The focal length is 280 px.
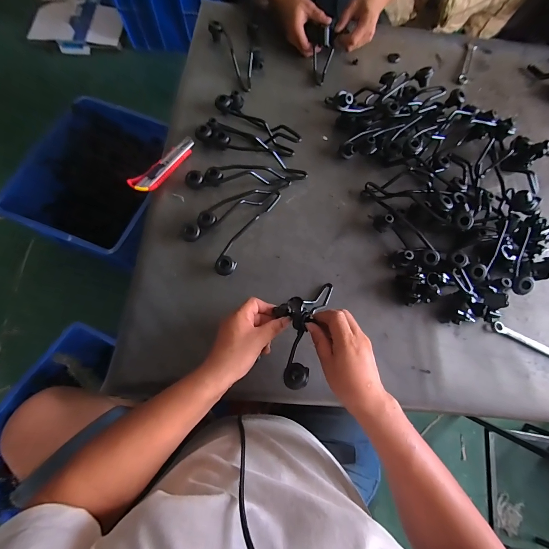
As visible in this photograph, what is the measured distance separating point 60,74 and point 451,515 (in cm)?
236.8

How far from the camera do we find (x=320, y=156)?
1.912ft

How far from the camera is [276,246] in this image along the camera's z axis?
51.6cm

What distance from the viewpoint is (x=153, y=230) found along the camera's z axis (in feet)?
1.640

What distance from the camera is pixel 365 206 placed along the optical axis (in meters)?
0.560

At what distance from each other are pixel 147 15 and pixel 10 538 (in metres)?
2.062

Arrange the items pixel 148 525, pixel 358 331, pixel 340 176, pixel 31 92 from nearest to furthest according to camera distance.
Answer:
1. pixel 148 525
2. pixel 358 331
3. pixel 340 176
4. pixel 31 92

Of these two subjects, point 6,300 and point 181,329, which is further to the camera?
point 6,300

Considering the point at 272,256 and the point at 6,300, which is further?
the point at 6,300

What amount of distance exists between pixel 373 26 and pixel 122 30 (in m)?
1.644

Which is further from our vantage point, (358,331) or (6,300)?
(6,300)

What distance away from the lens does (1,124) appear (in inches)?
54.02

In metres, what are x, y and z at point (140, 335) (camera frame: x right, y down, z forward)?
(-0.217, 0.100, 0.448)

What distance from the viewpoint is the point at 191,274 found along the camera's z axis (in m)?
0.483

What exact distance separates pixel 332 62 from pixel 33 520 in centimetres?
90.9

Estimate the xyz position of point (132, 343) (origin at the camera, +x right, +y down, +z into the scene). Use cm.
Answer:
(-22.8, 11.1, 44.3)

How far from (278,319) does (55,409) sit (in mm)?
390

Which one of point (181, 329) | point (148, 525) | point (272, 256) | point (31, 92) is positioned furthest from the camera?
point (31, 92)

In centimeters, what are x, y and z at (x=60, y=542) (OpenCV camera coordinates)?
(-19.1, 23.8, 24.5)

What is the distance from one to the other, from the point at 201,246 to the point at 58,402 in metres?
0.346

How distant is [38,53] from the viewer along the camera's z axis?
1554mm

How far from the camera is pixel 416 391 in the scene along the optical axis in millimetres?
468

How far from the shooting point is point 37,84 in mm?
1523
